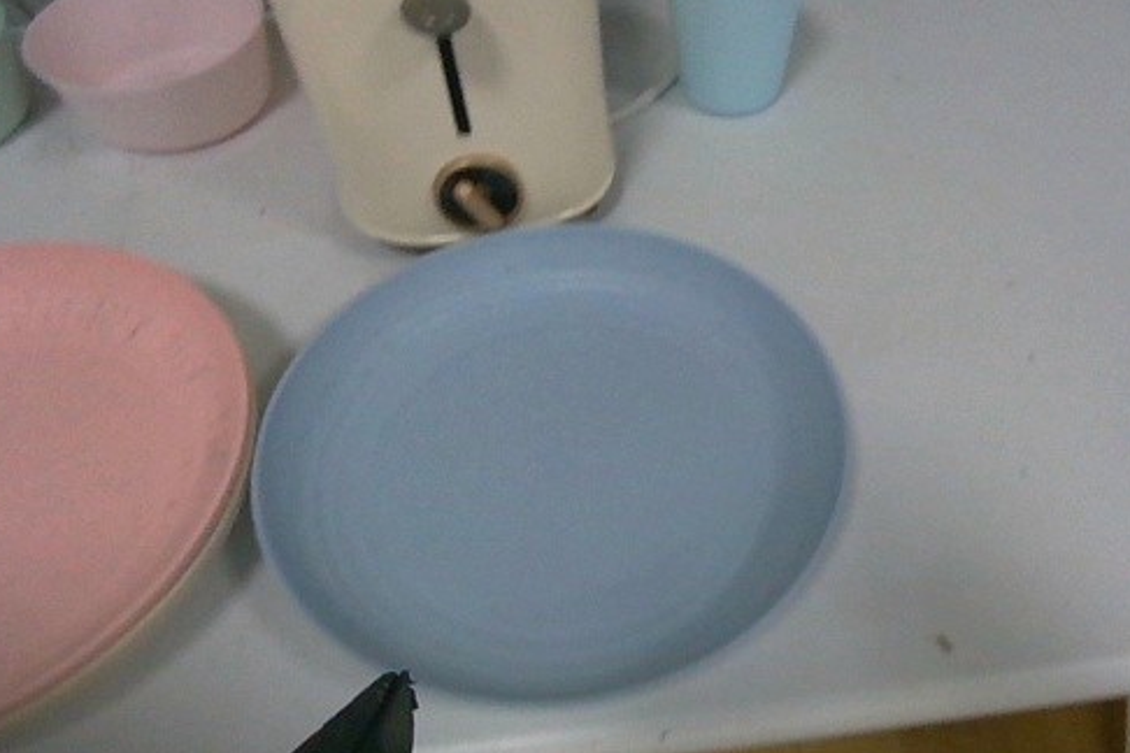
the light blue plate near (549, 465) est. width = 216mm
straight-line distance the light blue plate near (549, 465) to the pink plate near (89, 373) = 203mm
